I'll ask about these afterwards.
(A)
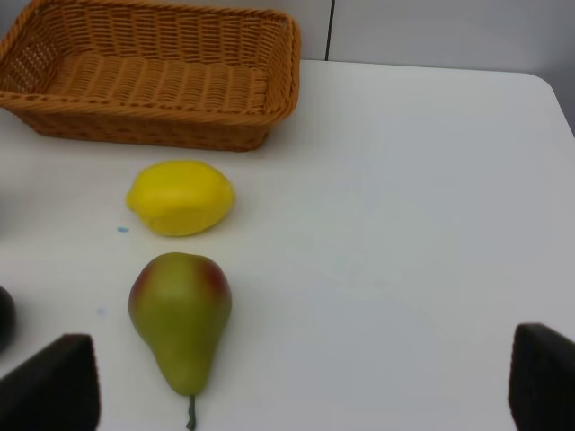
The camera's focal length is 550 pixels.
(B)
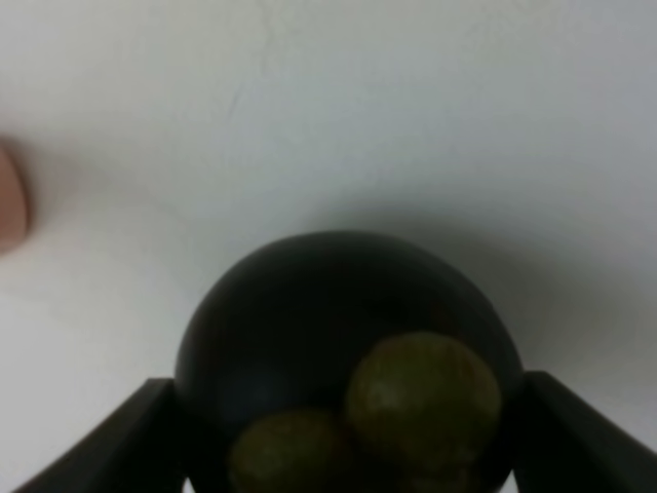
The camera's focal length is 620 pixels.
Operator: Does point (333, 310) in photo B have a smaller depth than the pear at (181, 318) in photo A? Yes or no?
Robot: yes
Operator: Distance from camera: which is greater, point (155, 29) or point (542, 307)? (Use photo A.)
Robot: point (155, 29)
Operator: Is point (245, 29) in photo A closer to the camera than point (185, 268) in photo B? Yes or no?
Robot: no
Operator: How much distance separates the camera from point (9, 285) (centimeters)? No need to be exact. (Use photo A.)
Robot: 44
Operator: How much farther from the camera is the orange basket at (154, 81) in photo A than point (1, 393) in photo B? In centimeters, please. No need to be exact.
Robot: 46
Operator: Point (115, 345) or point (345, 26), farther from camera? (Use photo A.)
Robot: point (345, 26)
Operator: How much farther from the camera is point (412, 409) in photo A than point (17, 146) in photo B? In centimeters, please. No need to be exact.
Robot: 24
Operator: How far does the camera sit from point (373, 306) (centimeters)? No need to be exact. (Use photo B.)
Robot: 10
